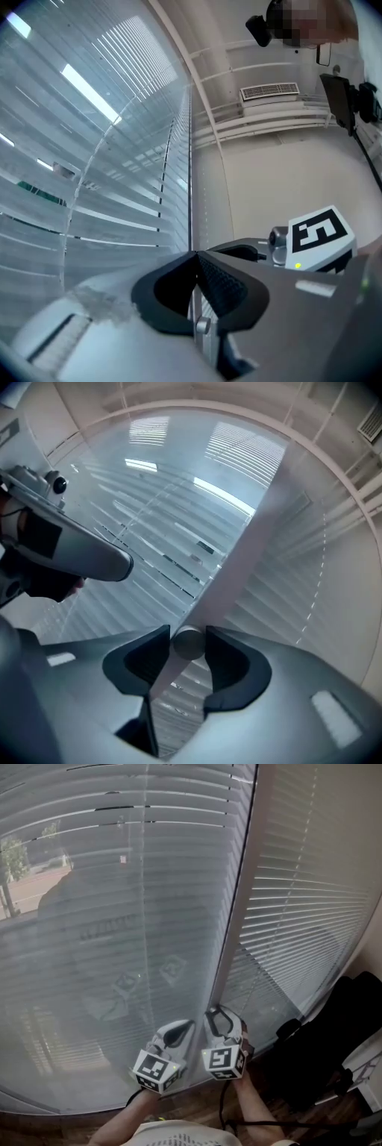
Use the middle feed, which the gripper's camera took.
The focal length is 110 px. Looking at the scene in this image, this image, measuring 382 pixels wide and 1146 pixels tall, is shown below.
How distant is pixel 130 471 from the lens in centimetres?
19.0

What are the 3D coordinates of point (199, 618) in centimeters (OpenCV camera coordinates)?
(0.8, 4.5, 10.7)

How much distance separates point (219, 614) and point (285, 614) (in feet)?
0.427

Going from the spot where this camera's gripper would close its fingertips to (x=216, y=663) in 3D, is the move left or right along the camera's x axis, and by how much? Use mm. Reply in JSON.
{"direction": "right", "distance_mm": 32}

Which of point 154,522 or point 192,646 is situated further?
point 154,522

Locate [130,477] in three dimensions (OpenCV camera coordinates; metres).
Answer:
(-0.135, -0.214, 0.187)

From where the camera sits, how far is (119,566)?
0.254ft

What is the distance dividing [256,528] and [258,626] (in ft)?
0.439

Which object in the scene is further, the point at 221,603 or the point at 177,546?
the point at 177,546

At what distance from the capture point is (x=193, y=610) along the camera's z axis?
0.347ft

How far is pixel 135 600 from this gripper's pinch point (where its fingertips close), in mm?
76

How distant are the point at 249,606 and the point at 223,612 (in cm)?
6.4

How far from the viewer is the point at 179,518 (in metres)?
0.172

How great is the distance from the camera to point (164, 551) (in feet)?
0.531

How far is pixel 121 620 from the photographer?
13.9cm

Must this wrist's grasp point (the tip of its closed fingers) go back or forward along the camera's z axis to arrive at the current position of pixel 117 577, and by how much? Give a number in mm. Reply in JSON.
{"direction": "back", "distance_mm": 29}

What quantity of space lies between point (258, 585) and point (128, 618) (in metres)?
0.192

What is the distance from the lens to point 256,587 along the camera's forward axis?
0.501 feet

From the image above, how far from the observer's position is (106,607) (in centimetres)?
14.0

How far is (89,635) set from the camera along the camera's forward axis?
0.131 m

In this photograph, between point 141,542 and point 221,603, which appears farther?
point 141,542

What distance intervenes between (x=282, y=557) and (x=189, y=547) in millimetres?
159

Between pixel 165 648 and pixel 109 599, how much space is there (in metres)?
0.115

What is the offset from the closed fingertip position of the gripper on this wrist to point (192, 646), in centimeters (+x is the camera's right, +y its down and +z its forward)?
(1.3, 1.6, -1.4)

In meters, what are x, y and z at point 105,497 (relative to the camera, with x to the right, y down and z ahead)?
(-0.180, -0.159, 0.175)
